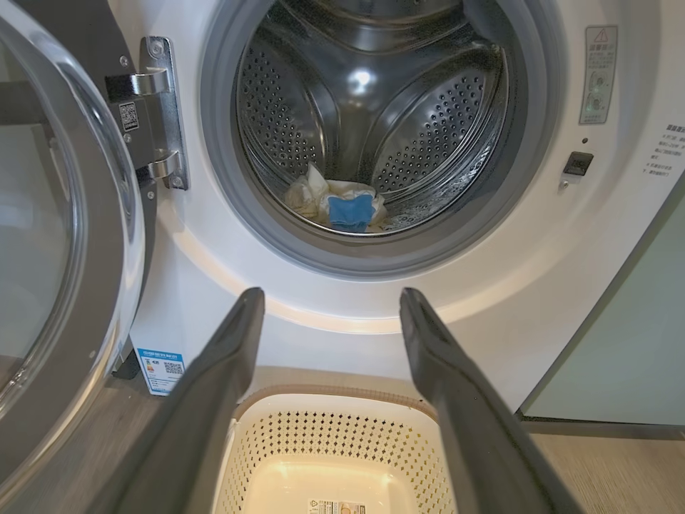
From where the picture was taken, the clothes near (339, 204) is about 0.523 metres away.
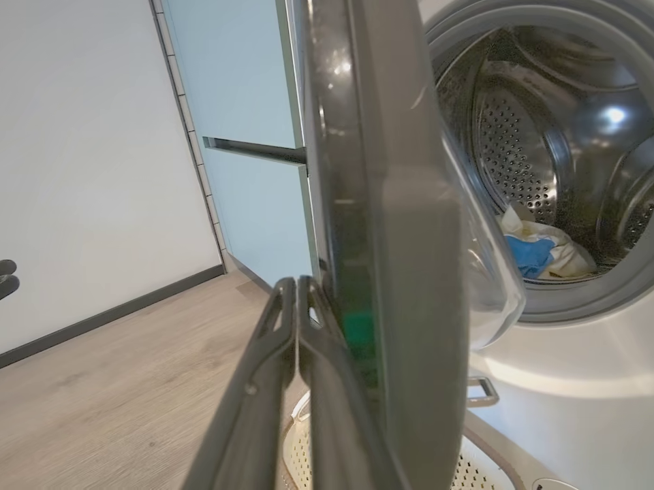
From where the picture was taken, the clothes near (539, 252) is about 0.491 metres away.
